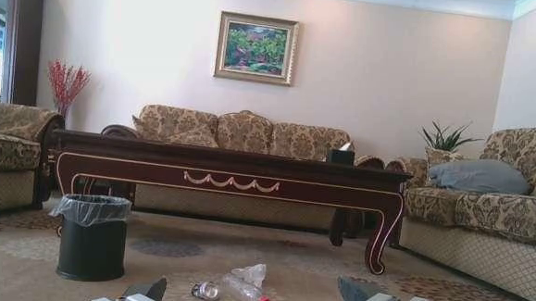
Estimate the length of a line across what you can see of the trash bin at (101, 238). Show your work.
Actual size ≈ 20.3 cm
Edges: (61, 236), (125, 240)
Size in the image = √((125 - 61)² + (240 - 236)²) = 64 px
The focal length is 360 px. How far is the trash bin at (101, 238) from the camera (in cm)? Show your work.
Depth = focal length · actual size / size in the image = 360 · 20.3 / 64 = 114.2 cm
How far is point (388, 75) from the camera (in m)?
3.70
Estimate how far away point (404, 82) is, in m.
3.71
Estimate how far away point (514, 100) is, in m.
3.52
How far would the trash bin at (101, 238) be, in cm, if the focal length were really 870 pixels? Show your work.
Depth = focal length · actual size / size in the image = 870 · 20.3 / 64 = 276.0 cm
